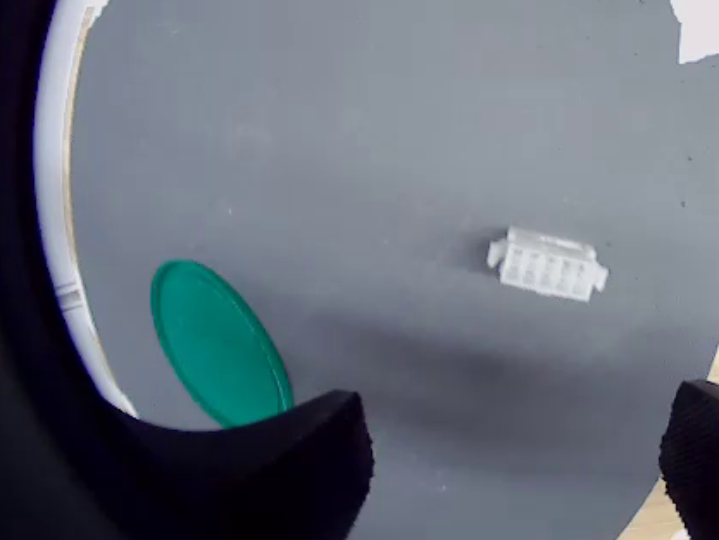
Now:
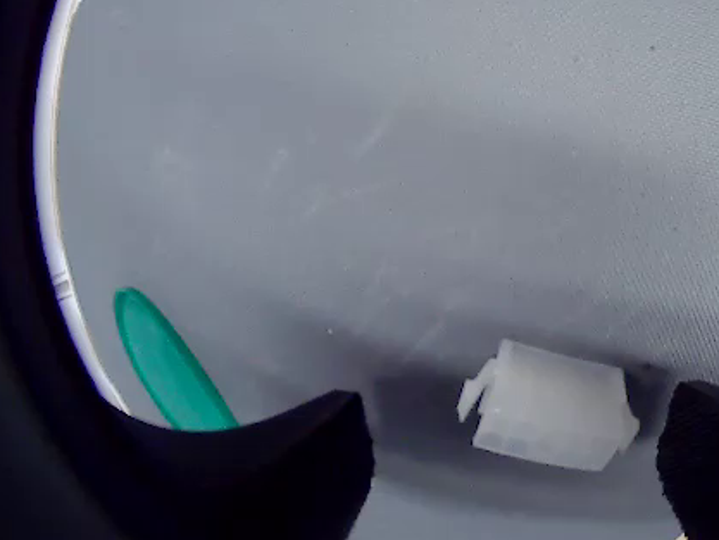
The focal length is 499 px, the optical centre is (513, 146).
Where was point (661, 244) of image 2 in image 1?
[603, 155]
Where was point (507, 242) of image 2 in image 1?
[507, 159]
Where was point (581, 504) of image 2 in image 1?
[581, 389]
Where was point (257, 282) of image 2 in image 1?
[325, 216]
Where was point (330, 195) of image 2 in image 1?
[388, 142]
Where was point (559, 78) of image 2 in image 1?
[532, 59]
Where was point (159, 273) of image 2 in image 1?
[219, 235]
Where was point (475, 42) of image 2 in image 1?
[480, 41]
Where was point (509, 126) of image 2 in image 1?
[504, 89]
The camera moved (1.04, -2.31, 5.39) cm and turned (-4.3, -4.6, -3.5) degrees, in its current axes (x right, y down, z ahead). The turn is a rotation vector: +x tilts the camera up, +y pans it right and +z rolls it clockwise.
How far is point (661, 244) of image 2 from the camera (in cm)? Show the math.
In image 1: (603, 155)
Lens distortion: too large to triangulate
Estimated depth: about 8.2 cm
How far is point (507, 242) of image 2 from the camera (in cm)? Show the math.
In image 1: (507, 159)
Lens distortion: small
Without the rotation = (507, 159) rotated by (4.3, 4.6, 3.5) degrees = (547, 122)
Disparity in y = 122 - 242 = -120 px
Pixels from centre = 122 - 146 = -24 px
Depth = (focal length * move down - pixels from centre * move ahead) / disparity = (499 * (-2.31) - (-24) * 5.39) / (-120) = (-1152.69 - (-129.36)) / (-120) = -1023.33 / (-120) = 8.5 cm
